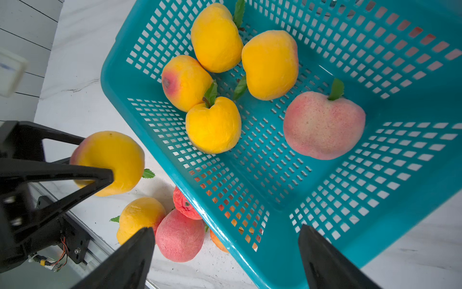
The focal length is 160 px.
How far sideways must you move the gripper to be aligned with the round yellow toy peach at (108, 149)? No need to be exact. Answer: 13 cm to the left.
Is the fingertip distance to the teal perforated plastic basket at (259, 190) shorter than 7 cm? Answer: No.
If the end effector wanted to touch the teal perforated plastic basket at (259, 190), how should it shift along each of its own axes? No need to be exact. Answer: 5 cm to the right / 9 cm down / 14 cm forward.
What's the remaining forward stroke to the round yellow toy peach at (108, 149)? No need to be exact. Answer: 10 cm.
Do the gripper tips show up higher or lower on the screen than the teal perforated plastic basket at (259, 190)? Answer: Lower.
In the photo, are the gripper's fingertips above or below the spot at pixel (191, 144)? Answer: Below.
